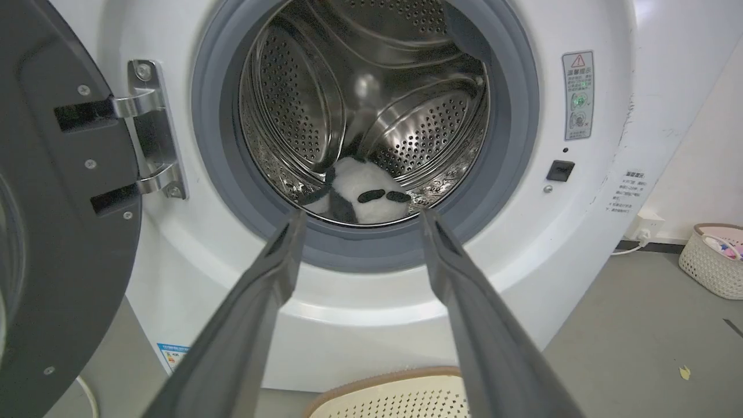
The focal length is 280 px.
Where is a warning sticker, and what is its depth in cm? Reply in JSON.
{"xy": [577, 95], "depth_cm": 25.4}
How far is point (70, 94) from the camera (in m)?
0.200
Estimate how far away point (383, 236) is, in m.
0.404
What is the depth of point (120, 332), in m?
0.574
